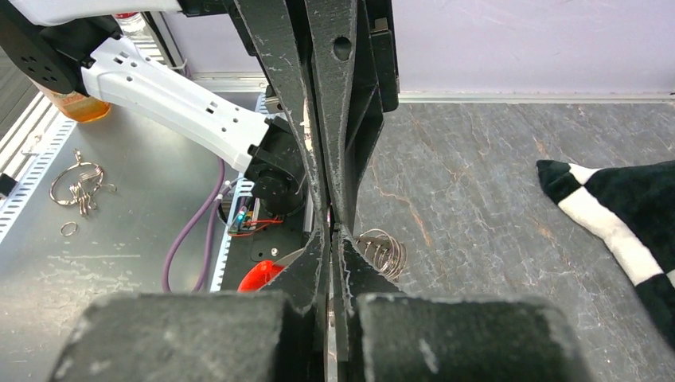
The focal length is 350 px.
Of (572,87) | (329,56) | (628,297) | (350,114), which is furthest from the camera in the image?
(572,87)

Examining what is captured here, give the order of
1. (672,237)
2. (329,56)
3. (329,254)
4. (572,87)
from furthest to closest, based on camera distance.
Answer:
(572,87)
(672,237)
(329,56)
(329,254)

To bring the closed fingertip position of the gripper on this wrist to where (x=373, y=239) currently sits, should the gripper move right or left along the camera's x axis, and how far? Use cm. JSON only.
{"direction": "right", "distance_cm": 5.5}

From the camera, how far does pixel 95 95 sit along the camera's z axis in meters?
0.374

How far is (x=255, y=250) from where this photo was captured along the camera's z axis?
1.584ft

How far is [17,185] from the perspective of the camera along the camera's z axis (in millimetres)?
566

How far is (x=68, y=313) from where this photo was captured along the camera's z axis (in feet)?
1.468

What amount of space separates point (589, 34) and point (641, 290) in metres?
0.442

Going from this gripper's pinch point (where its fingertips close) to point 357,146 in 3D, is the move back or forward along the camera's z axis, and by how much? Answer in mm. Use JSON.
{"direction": "forward", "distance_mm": 28}

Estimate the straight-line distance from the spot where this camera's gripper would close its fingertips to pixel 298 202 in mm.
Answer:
348

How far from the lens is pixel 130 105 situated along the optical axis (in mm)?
384

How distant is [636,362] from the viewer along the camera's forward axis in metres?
0.395

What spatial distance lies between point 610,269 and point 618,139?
9.96 inches

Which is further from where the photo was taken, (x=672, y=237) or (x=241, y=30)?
(x=672, y=237)

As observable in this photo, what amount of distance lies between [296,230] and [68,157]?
43.8cm

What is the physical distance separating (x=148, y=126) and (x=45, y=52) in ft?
1.014

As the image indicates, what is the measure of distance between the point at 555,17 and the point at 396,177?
0.387m

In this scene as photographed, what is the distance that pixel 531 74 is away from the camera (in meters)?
0.672

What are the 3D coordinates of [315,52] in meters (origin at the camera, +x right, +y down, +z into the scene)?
(-0.008, -0.056, 0.139)

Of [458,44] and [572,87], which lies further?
[572,87]

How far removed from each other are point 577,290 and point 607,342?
0.063 m

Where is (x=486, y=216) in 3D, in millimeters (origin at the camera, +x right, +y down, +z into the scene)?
(223, 36, 506)

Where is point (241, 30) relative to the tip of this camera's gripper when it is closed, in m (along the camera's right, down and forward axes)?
(-0.040, -0.089, 0.003)

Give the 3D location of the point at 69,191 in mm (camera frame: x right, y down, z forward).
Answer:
(-432, -1, 553)

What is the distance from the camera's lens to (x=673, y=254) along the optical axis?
391 mm

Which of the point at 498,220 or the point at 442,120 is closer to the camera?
the point at 498,220

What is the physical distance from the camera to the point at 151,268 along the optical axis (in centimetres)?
47.8
